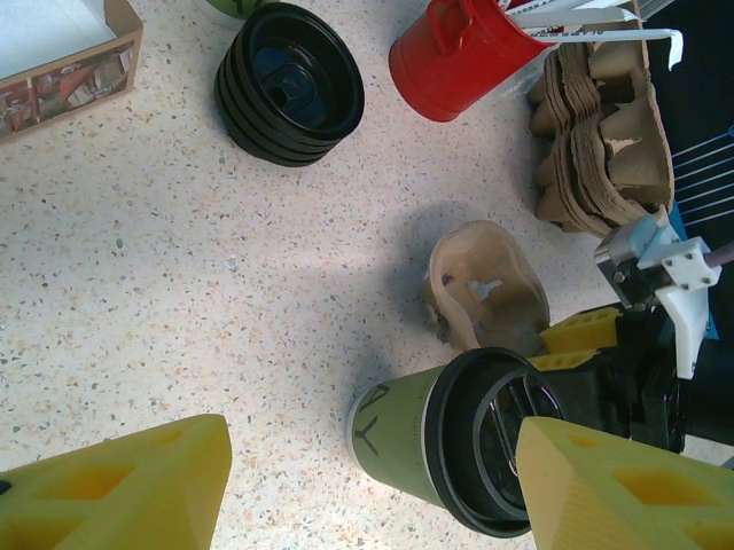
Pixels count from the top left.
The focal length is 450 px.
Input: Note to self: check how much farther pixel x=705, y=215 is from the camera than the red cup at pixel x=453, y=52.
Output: ~32.4 cm.
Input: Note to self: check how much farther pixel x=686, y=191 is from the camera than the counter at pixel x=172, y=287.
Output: ~42.9 cm.
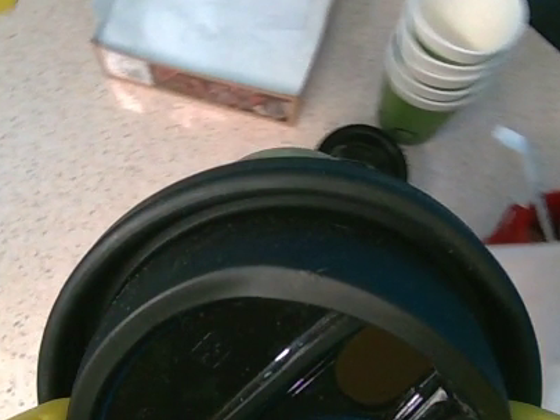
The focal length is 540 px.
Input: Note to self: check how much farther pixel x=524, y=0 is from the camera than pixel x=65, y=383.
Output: ~53.5 cm.
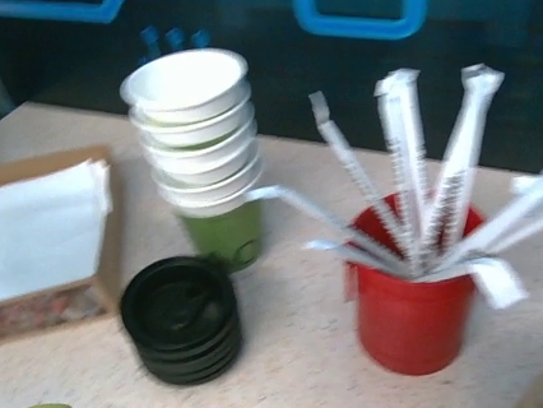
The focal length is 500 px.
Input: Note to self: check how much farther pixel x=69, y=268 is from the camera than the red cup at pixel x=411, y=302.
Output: ~17.2 cm.
